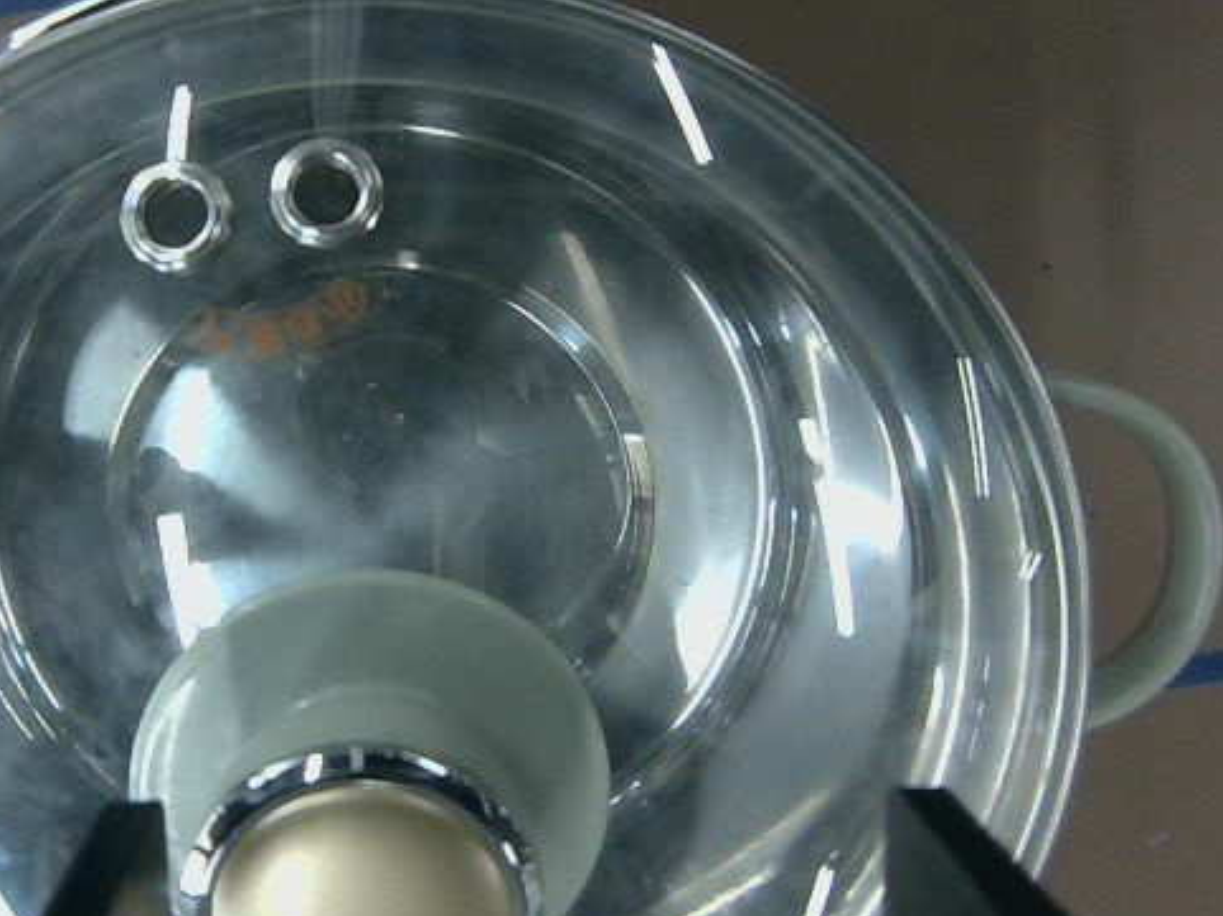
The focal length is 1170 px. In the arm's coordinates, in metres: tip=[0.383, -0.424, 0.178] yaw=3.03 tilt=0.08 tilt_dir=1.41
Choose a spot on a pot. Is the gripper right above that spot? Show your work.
Pot: pixel (635, 529)
Where the gripper would land: (518, 816)
Error right in the image ~ 0.031 m
Error up in the image ~ 0.013 m
Image right, in the arm's axes = (cos(yaw), sin(yaw)) = (cos(3.03), sin(3.03)) = (-0.994, 0.111)
Image up, in the arm's axes = (-sin(yaw), cos(yaw)) = (-0.111, -0.994)
Move = error right * image right + error up * image up = 0.031 * (-0.994, 0.111) + 0.013 * (-0.111, -0.994) = (-0.032, -0.009) m
New position = tip + move = (0.383, -0.424) + (-0.032, -0.009) = (0.351, -0.433) m
Length of the move = sqrt((-0.032)**2 + (-0.009)**2) = 0.033 m
Lined up (within 0.02 m)? 0.033 >= 0.02, so no
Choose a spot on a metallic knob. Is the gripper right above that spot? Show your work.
Metallic knob: pixel (364, 889)
Where the gripper would land: (518, 816)
Error right in the image ~ -0.020 m
Error up in the image ~ 0.002 m
Image right, in the arm's axes = (cos(yaw), sin(yaw)) = (cos(3.03), sin(3.03)) = (-0.994, 0.111)
Image up, in the arm's axes = (-sin(yaw), cos(yaw)) = (-0.111, -0.994)
Move = error right * image right + error up * image up = -0.020 * (-0.994, 0.111) + 0.002 * (-0.111, -0.994) = (0.020, -0.004) m
New position = tip + move = (0.383, -0.424) + (0.020, -0.004) = (0.403, -0.428) m
Length of the move = sqrt(0.020**2 + (-0.004)**2) = 0.02040 m
Lined up (within 0.02 m)? 0.02040 >= 0.02, so no
